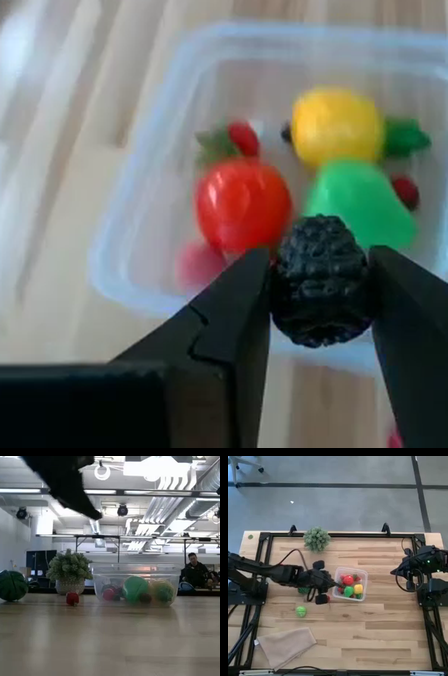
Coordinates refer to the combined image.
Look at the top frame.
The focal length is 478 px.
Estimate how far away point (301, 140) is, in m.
0.269
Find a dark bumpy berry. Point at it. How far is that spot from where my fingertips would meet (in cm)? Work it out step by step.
Where the fingertips would meet: at (328, 271), depth ≈ 11.0 cm
Dark bumpy berry: at (322, 272), depth ≈ 9.7 cm
Forward = object depth - fingertip depth = 9.7 - 11.0 = -1.3 cm
Right of the fingertips ≈ -0.2 cm
Down from the fingertips ≈ -0.2 cm
Distance = √(forward² + right² + down²) = √((-1.3)² + (-0.2)² + (-0.2)²) = 1.3 cm
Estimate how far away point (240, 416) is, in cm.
6.5
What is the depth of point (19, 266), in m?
0.315
